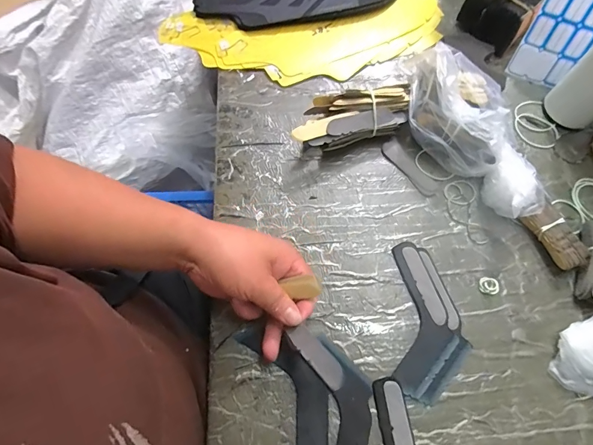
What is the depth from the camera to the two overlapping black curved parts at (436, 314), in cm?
36.3
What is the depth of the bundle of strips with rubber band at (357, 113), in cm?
43.1
